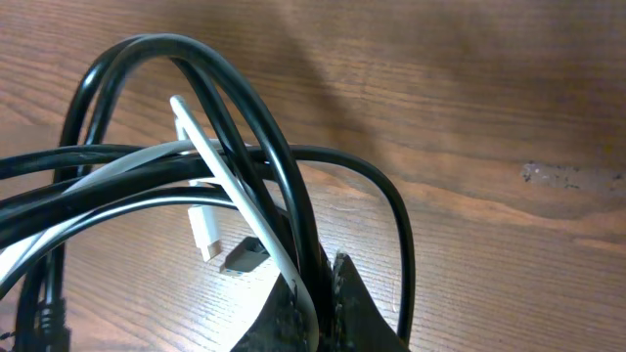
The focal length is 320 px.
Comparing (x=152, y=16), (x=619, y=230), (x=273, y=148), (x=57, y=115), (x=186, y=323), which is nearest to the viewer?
(x=273, y=148)

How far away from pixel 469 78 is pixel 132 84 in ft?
1.018

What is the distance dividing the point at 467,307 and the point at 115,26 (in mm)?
415

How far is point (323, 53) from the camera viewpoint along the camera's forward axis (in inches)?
10.68

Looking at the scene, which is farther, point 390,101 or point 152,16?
point 152,16

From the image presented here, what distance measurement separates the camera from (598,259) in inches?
8.58

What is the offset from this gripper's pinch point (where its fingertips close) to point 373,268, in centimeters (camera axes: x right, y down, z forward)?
(5.1, 4.0, 15.9)

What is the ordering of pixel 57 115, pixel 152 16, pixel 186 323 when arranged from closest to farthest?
pixel 186 323, pixel 152 16, pixel 57 115

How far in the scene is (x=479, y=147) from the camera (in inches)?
9.40

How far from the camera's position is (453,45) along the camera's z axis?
9.72 inches

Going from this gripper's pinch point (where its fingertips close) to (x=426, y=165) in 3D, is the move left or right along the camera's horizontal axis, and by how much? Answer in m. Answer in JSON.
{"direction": "right", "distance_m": 0.091}

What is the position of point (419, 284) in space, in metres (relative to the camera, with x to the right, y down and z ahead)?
(0.084, 0.085, 0.245)

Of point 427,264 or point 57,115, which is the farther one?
point 57,115

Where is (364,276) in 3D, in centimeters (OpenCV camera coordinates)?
(4.4, 8.2, 25.5)

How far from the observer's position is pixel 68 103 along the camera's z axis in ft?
1.096

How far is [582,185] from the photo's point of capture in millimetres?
222

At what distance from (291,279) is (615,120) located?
26.6 centimetres

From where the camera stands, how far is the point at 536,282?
0.741 feet

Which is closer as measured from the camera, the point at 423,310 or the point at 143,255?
the point at 423,310

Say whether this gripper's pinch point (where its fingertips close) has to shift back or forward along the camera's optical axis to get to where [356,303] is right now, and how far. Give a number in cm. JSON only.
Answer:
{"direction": "back", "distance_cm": 2.7}

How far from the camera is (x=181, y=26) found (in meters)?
0.306

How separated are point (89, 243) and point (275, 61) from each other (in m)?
0.262

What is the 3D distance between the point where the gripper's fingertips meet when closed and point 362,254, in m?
0.169

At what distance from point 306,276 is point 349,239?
0.182m

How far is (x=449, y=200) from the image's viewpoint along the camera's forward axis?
242 mm

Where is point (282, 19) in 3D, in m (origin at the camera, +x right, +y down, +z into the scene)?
(-0.025, -0.139, 0.282)

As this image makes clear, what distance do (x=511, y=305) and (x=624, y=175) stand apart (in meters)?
0.118
